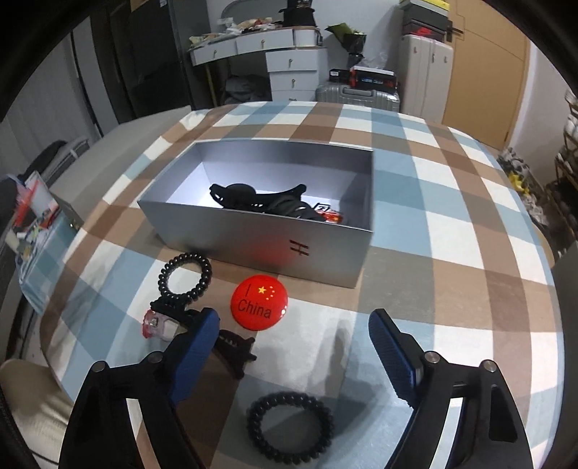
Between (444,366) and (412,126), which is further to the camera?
(412,126)

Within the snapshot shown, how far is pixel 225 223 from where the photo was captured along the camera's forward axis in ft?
0.462

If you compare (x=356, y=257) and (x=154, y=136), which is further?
(x=154, y=136)

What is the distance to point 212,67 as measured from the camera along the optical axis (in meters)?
1.272

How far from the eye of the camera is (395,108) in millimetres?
920

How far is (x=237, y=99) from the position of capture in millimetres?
1418

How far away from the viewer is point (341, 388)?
4.74 inches

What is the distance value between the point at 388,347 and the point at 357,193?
152 millimetres

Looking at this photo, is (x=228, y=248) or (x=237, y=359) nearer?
(x=237, y=359)

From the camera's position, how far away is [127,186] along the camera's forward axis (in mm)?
293

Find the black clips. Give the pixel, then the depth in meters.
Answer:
[260,200], 0.178 meters

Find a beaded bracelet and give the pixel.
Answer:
(289, 424)

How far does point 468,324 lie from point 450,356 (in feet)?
0.112

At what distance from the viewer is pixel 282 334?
0.146 m

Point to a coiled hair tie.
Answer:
(186,276)

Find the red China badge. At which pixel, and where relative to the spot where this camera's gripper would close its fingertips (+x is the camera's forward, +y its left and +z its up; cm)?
(259, 302), offset (2.5, 2.7, 0.0)

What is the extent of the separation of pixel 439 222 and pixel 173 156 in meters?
0.417

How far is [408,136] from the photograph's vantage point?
32.2 cm

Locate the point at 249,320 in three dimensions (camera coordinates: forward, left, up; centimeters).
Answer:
(14.9, 3.2, -4.9)

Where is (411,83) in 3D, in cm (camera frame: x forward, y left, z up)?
(89.1, -67.7, 97.9)

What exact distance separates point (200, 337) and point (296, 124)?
38.3cm
